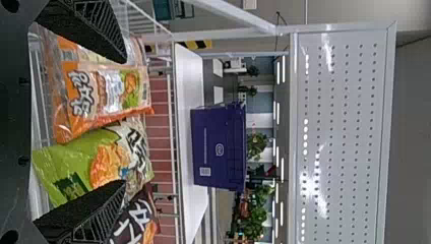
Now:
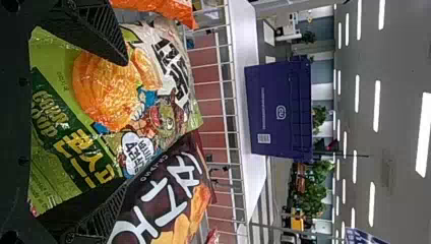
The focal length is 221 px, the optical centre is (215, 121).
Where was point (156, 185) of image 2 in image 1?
[122, 224]
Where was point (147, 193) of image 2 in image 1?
[117, 230]
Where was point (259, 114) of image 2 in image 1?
[202, 150]
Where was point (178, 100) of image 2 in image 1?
[139, 167]
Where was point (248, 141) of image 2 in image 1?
[191, 174]
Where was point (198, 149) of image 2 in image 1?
[149, 195]
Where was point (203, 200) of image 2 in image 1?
[152, 232]
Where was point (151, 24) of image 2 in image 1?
[125, 119]
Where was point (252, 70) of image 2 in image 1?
[197, 113]
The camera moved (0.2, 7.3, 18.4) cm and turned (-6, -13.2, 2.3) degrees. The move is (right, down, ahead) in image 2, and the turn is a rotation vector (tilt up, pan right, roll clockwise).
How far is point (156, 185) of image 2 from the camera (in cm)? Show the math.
In image 1: (122, 224)
Lens distortion: small
Without the rotation = (122, 224) rotated by (6, 13.2, -2.3) degrees = (183, 194)
Disparity in x = 183 - 156 = 27 px
Pixels from centre = 183 - 215 = -32 px
Depth = (focal length × move right - pixels from centre × move ahead) / disparity = (221 × 0.2 - (-32) × 18.4) / 27 = (44.2 - (-588.8)) / 27 = 633 / 27 = 23.4 cm
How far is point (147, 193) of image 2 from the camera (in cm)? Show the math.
In image 1: (117, 230)
Lens distortion: small
Without the rotation = (117, 230) rotated by (6, 13.2, -2.3) degrees = (179, 199)
Disparity in x = 179 - 147 = 32 px
Pixels from centre = 179 - 215 = -36 px
Depth = (focal length × move right - pixels from centre × move ahead) / disparity = (221 × 0.2 - (-36) × 18.4) / 32 = (44.2 - (-662.4)) / 32 = 706.6 / 32 = 22.1 cm
